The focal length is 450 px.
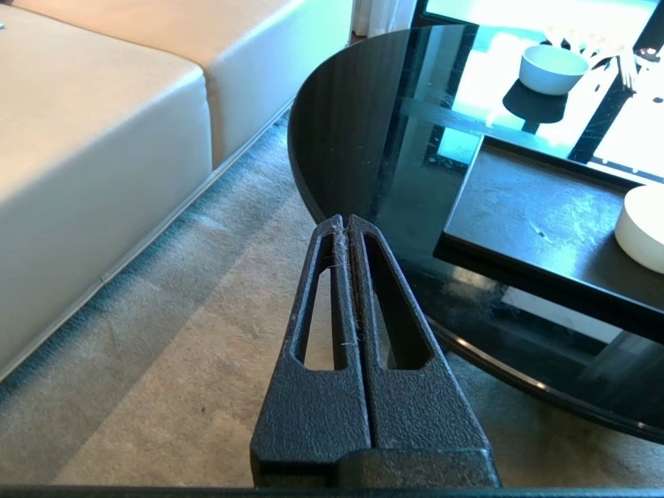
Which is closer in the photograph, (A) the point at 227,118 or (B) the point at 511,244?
(B) the point at 511,244

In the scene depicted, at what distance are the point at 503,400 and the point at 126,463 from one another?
712 mm

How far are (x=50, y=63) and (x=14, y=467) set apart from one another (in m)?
0.705

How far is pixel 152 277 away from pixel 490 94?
80.4 cm

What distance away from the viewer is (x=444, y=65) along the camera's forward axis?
0.882 meters

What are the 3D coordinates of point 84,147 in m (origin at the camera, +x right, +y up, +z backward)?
(-0.370, 0.152, -0.655)

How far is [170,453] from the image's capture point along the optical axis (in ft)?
2.476

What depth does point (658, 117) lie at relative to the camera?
0.815 metres

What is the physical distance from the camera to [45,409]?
78.2 cm

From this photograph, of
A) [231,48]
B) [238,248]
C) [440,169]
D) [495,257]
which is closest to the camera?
[495,257]

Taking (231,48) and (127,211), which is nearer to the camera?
(127,211)

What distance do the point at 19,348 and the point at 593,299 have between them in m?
0.807

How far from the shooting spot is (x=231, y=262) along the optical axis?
3.569 ft

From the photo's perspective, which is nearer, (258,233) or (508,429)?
(508,429)

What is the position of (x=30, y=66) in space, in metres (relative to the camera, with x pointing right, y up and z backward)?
(-0.535, 0.324, -0.771)

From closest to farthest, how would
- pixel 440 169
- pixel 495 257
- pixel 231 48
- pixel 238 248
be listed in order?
pixel 495 257
pixel 440 169
pixel 231 48
pixel 238 248

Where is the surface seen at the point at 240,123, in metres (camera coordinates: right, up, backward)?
(-0.228, 0.309, -1.108)

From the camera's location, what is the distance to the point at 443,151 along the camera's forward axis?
67.5 cm

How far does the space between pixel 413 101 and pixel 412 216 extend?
298mm

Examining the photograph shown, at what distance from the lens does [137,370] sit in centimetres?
85.8

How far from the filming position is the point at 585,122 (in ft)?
2.580

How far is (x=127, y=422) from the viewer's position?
0.782 meters

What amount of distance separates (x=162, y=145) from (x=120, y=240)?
7.73 inches
